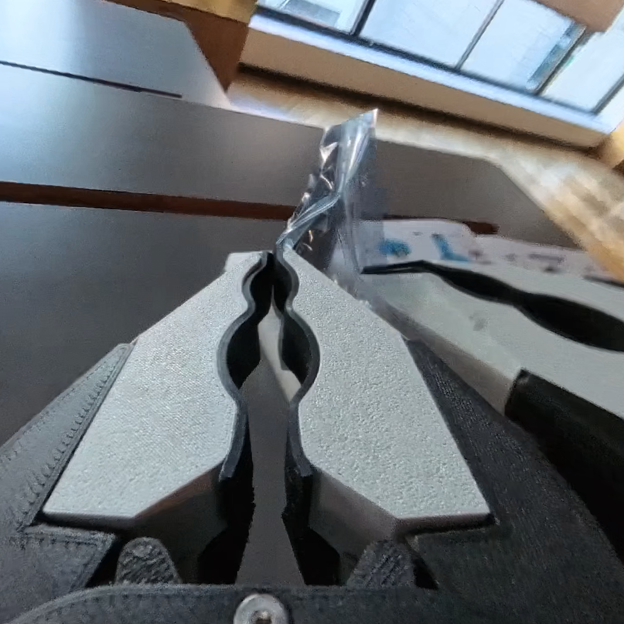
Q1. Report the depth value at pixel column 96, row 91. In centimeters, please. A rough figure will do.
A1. approximately 40 centimeters

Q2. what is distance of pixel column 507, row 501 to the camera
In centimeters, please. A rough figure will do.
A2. approximately 7 centimeters

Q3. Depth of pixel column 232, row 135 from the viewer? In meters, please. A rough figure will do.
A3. approximately 0.45 meters

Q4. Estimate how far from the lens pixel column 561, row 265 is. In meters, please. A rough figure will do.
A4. approximately 0.56 meters

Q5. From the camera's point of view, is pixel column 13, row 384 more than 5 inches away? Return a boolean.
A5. true

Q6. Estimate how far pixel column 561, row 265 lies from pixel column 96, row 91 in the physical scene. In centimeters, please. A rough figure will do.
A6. approximately 52 centimeters

